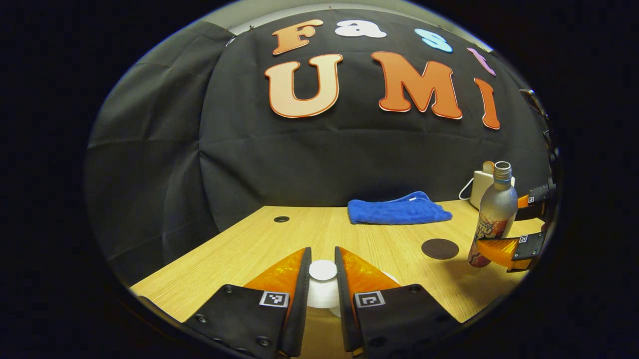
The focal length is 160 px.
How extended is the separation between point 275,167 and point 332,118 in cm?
30.0

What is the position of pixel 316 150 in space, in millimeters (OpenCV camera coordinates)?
(-13, -134, 570)

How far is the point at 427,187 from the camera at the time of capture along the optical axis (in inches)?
21.23

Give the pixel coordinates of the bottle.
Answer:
(493,214)

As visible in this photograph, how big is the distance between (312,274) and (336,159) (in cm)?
50.4

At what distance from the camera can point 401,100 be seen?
0.438m

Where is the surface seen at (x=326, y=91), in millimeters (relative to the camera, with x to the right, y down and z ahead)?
(25, -375, 496)

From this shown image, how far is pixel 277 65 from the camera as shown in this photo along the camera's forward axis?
487 mm

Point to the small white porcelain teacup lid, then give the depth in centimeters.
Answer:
(322,286), 8.9 centimeters

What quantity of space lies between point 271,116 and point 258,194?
0.370 meters

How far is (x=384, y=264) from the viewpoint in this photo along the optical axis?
0.859 ft

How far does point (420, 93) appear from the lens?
1.328 ft

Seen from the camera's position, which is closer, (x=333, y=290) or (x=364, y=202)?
(x=333, y=290)

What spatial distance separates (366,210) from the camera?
0.507 meters

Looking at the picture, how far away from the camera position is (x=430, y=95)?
1.295 ft

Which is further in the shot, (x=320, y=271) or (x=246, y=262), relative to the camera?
(x=246, y=262)

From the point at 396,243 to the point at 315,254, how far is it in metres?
0.197

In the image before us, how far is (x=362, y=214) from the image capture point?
18.98 inches

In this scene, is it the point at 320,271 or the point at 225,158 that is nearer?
the point at 320,271
